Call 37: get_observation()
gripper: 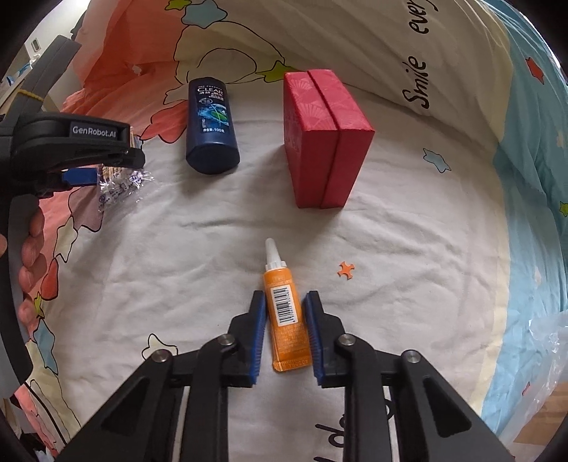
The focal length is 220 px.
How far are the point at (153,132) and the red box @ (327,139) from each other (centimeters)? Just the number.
20.5

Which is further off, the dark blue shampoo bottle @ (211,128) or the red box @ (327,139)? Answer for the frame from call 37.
dark blue shampoo bottle

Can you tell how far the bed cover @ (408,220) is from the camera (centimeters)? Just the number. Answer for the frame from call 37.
14.3

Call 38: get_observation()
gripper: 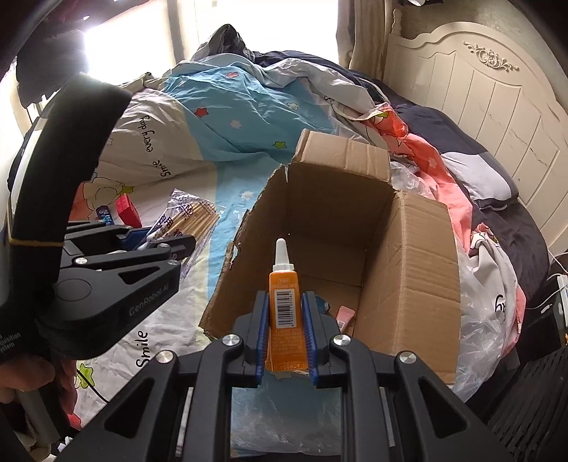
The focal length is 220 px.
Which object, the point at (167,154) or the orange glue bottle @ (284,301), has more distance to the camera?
point at (167,154)

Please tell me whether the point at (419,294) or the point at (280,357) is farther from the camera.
point at (419,294)

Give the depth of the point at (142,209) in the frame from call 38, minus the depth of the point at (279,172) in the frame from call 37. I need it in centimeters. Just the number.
32.5

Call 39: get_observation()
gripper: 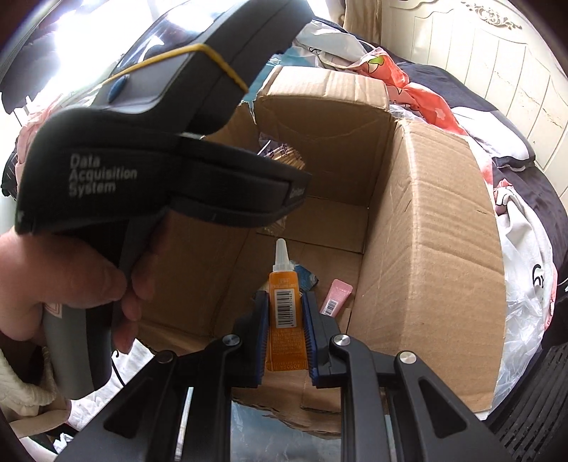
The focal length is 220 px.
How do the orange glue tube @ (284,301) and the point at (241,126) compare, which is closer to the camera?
orange glue tube @ (284,301)

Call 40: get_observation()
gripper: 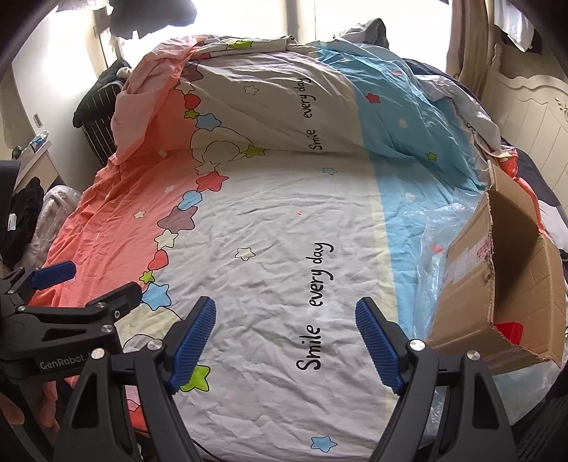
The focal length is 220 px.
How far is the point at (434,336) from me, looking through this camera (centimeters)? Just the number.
24.5

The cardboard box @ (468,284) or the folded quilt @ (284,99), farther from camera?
folded quilt

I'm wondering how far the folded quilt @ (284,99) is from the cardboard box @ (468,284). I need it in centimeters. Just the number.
51.5

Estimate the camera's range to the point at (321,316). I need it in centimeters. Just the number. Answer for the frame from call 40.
30.5

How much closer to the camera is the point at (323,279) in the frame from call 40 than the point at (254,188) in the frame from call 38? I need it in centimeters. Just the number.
16.4

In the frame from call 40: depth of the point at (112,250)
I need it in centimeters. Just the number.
38.9

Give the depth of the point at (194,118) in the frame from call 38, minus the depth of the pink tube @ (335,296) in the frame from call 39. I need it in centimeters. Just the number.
21.3

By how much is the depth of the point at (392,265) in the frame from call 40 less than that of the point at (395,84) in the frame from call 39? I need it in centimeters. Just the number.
7.0

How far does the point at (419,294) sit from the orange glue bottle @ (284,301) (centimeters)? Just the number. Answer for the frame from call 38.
14.5

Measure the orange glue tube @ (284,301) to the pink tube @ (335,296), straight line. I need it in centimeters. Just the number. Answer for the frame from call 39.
14.3

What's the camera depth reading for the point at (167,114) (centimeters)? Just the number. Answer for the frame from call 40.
44.7

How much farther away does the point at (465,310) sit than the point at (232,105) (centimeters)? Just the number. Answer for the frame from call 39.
3.0

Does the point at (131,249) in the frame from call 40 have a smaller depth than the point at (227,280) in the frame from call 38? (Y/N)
N

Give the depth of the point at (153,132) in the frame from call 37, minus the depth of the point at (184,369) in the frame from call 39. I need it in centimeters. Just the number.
12.3

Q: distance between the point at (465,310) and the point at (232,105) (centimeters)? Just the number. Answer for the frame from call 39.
13.4

